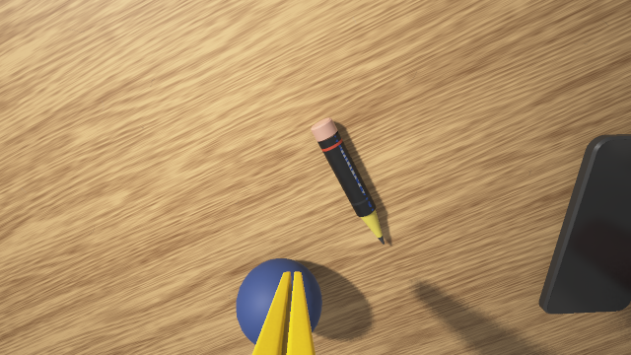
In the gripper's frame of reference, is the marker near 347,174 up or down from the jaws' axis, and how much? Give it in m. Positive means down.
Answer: -0.023
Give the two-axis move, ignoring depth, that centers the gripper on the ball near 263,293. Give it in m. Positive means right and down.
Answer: (-0.020, 0.040)
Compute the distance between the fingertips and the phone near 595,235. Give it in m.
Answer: 0.226
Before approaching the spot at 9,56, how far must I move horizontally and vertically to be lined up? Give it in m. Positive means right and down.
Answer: (-0.161, -0.091)
